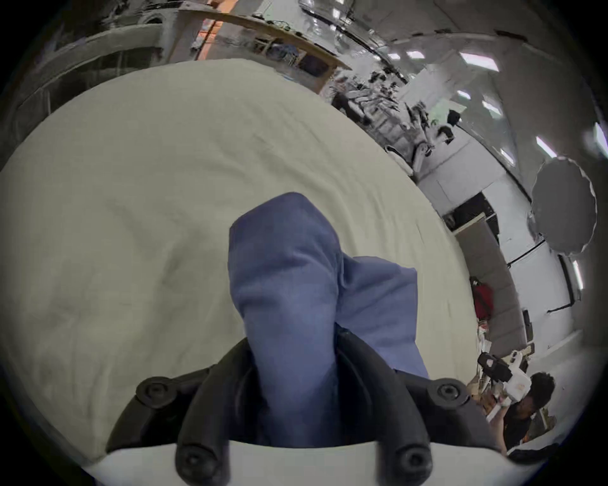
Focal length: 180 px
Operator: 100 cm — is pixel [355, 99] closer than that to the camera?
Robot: No
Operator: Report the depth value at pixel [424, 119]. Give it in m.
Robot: 1.543 m
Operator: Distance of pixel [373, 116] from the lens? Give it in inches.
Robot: 140.9 in
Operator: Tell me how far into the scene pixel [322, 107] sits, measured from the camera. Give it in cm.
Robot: 57.0 cm
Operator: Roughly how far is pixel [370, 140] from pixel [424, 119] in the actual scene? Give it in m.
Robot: 1.748 m
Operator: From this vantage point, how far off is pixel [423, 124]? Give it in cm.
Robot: 161.2 cm
